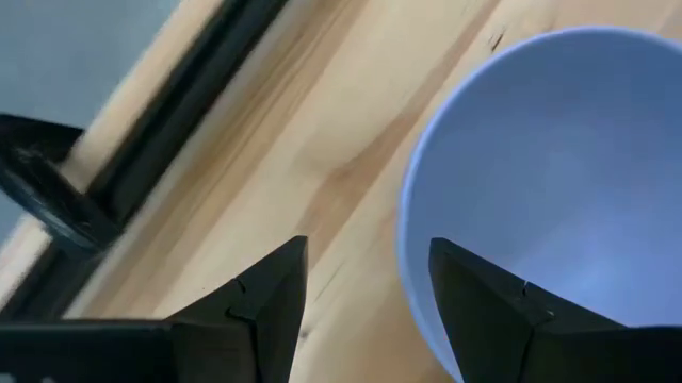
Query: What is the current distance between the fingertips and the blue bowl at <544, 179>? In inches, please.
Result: Measured at the fingertips, my distance to the blue bowl at <544, 179> is 4.6in.
